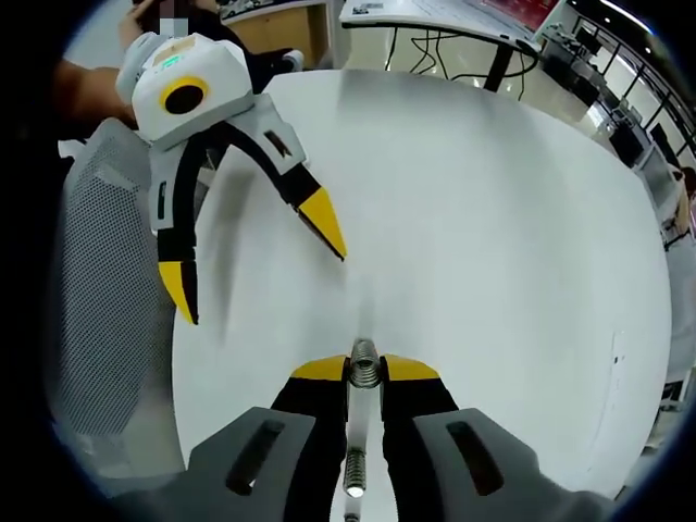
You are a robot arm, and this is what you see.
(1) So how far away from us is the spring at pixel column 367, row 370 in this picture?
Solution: Looks like 10.0 centimetres.
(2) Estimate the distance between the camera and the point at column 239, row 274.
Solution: The point at column 239, row 274 sits about 19.5 centimetres away.
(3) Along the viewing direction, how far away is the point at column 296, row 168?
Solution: It's about 13.5 centimetres away.
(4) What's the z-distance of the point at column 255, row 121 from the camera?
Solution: The depth is 12.6 centimetres.
